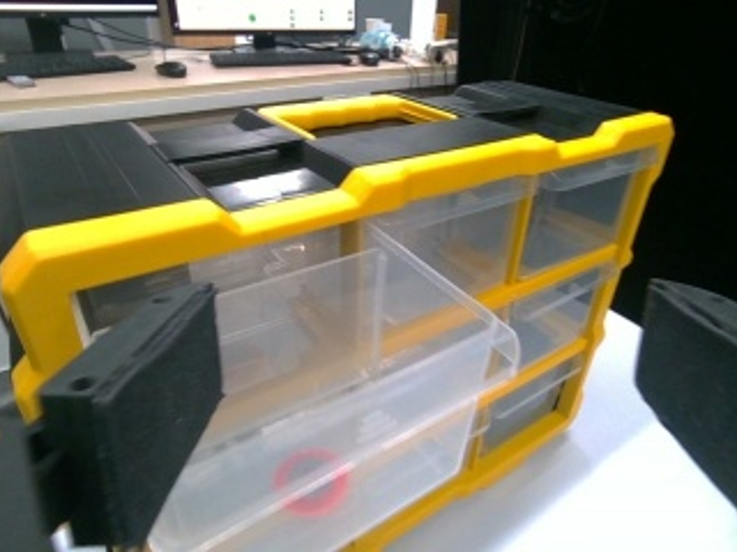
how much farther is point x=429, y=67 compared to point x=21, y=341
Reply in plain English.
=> The distance from the camera to point x=429, y=67 exceeds that to point x=21, y=341 by 140.0 cm.
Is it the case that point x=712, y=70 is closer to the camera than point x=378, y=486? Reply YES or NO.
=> NO
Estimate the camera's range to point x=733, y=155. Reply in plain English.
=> The distance between the camera and point x=733, y=155 comes out to 97.7 cm.
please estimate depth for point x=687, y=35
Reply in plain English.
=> The range from the camera to point x=687, y=35 is 99.2 cm.
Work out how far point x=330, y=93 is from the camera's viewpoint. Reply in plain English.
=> Point x=330, y=93 sits 140.9 cm from the camera.
